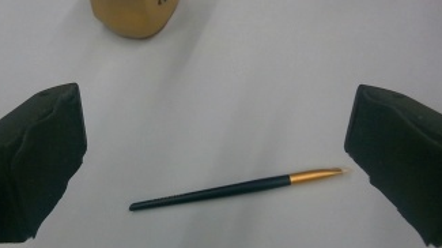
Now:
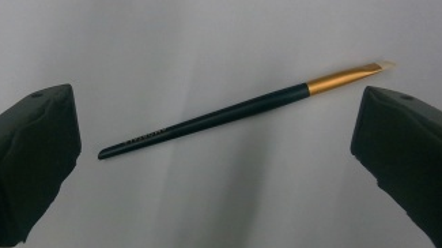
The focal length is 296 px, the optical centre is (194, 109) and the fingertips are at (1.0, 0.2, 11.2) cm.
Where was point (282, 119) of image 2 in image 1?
[271, 199]
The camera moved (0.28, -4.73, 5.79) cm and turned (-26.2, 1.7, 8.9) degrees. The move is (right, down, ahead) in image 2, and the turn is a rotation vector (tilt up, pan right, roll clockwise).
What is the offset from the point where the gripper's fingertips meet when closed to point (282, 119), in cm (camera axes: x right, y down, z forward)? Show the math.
Same point in image 1: (271, 199)
Lens distortion: small
Without the rotation = (271, 199) rotated by (26.2, -1.7, -8.9) degrees = (262, 49)
Disparity in y = 49 − 119 = -70 px
Pixels from centre = 49 − 109 = -60 px
Depth = (focal length × move down − pixels from centre × move ahead) ÷ disparity = (296 × (-4.73) − (-60) × 5.79) ÷ (-70) = (-1400.08 − (-347.4)) ÷ (-70) = -1052.68 ÷ (-70) = 15.0 cm
Right of the camera = (x − centre x) × depth ÷ focal length = (282 − 194) × 15.0 ÷ 296 = 4.5 cm
Down from the camera = (y − centre y) × depth ÷ focal length = (119 − 109) × 15.0 ÷ 296 = 0.5 cm
Offset = (right, down, depth) − fingertips = (4.5, 0.5, 15.0) − (1.0, 0.2, 11.2) = (3.5, 0.3, 3.8) cm
Between the fingers? no
